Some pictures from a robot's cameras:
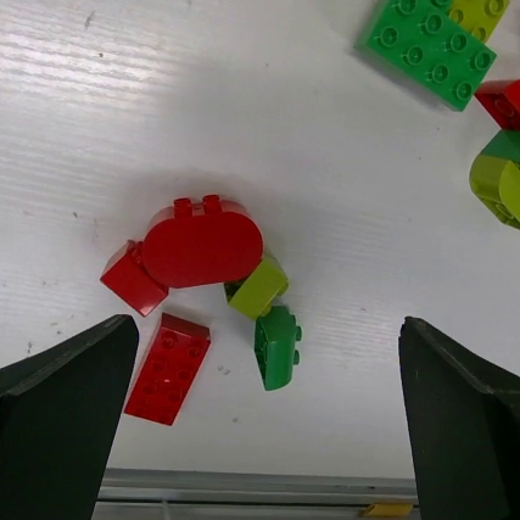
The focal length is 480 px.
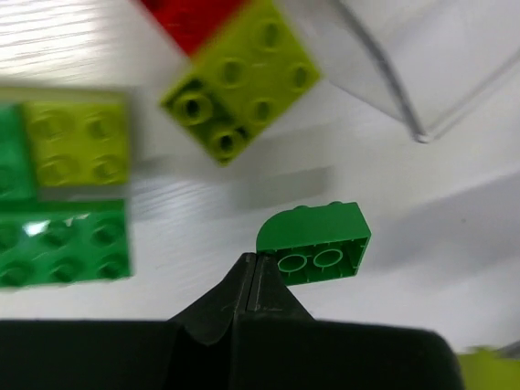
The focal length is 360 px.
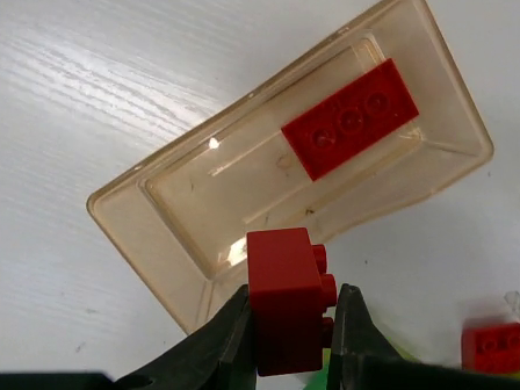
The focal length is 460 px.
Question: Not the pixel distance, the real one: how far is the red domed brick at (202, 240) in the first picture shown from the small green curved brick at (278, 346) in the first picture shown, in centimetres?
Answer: About 7.2 cm, straight-line.

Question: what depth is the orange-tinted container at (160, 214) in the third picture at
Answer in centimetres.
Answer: I'd estimate 25.5 cm.

